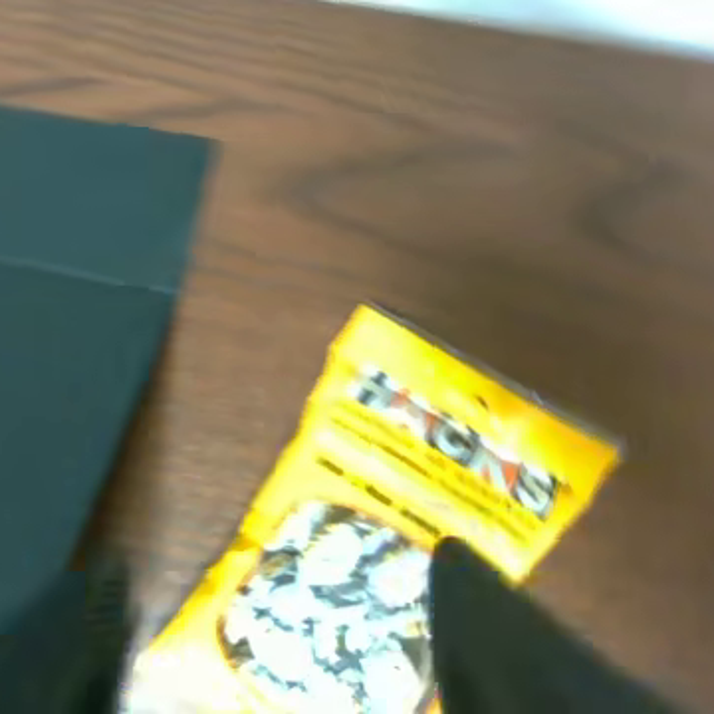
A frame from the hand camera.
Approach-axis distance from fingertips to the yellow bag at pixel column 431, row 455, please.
14 cm more.

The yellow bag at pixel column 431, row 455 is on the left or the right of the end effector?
Looks like right.

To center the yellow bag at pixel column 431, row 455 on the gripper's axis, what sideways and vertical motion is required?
Shift 6 cm right and 7 cm down.

